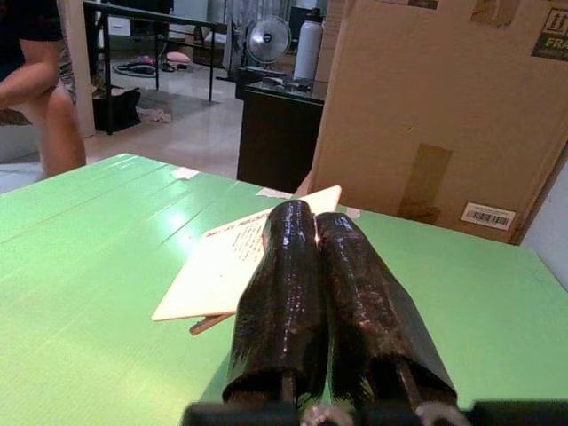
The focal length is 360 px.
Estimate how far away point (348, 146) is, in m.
0.522
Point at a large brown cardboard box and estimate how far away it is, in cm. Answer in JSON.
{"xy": [445, 119], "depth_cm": 47.8}
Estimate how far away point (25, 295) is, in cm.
26.7
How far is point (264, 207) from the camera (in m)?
0.476
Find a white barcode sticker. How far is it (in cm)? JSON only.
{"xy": [476, 213], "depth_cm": 52.1}
